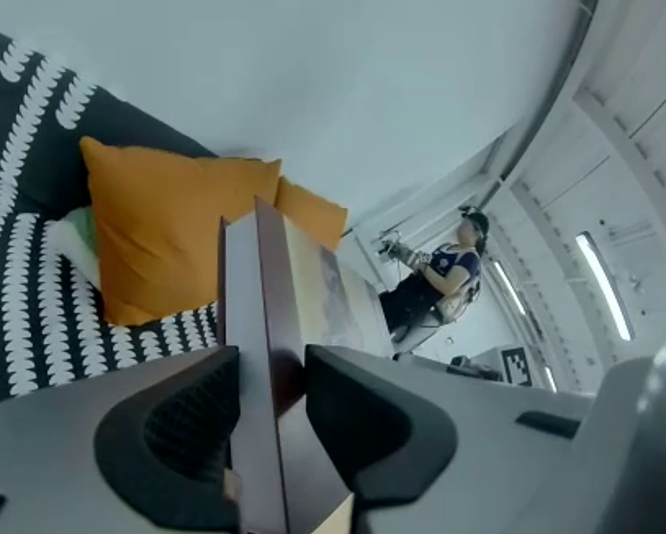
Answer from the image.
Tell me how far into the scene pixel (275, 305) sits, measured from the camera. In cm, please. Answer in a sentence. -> The distance from the camera to pixel (275, 305) is 11.4 cm.
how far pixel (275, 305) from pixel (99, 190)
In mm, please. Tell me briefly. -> Straight-line distance, pixel (275, 305) to pixel (99, 190): 406 mm.
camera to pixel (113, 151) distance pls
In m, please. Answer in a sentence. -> Pixel (113, 151) lies at roughly 0.274 m from the camera.
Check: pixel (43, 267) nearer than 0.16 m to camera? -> no
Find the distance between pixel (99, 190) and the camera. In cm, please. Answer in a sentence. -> Along the camera's viewing axis, pixel (99, 190) is 27.6 cm out.
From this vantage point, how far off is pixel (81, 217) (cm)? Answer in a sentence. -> From the viewpoint of this photo, pixel (81, 217) is 35.5 cm away.
